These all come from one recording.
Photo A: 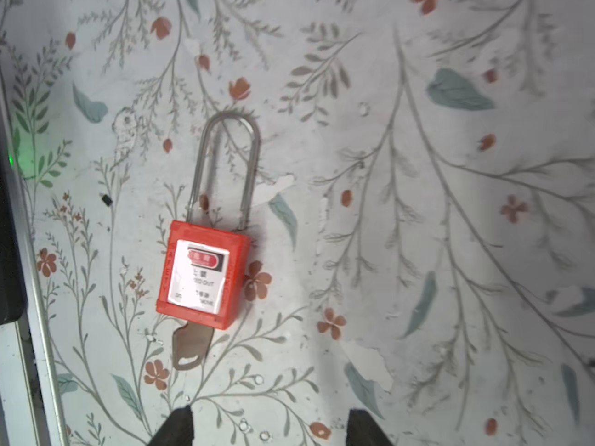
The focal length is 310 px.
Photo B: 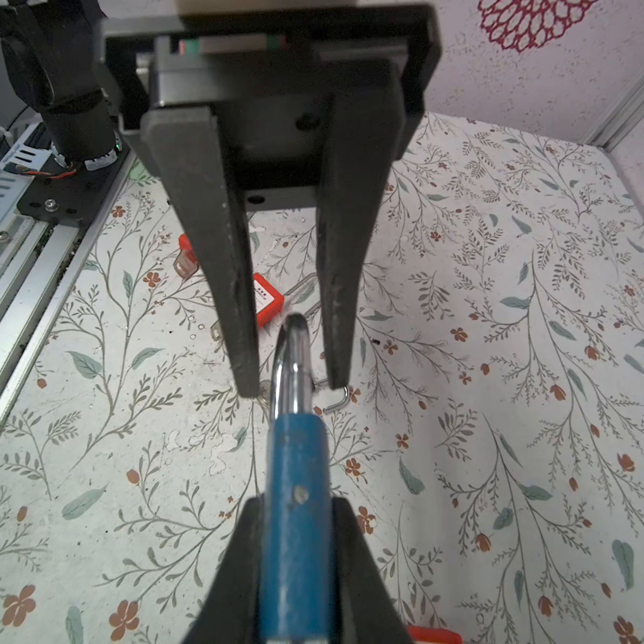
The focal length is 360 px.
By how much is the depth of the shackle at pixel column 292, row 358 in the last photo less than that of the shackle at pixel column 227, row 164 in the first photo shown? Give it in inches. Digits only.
3.1
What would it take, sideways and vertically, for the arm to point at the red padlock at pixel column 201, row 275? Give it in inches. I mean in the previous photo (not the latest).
1.3 to the left; 0.3 up
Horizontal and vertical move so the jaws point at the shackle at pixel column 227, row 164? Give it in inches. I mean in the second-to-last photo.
0.9 to the left; 2.0 up
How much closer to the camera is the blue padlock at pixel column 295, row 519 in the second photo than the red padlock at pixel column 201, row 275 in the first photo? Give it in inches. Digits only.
3.4
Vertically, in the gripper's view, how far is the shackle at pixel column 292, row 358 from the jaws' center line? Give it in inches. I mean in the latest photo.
1.4 up
